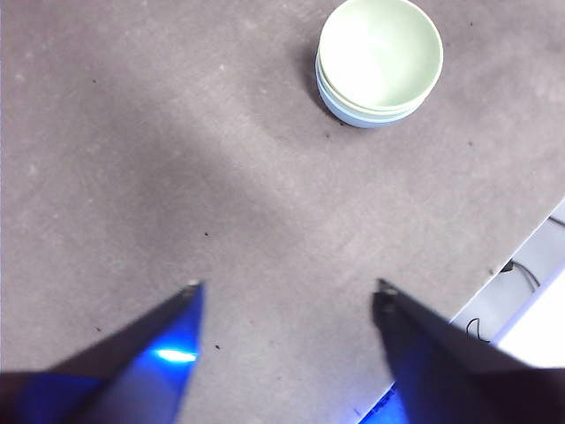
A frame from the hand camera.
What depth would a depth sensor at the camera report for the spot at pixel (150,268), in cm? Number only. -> 44.2
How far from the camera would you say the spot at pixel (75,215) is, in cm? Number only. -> 45.4
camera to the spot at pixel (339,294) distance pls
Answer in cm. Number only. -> 44.9
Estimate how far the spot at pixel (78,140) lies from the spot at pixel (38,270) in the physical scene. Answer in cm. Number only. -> 15.6
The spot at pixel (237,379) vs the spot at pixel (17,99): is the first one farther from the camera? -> No
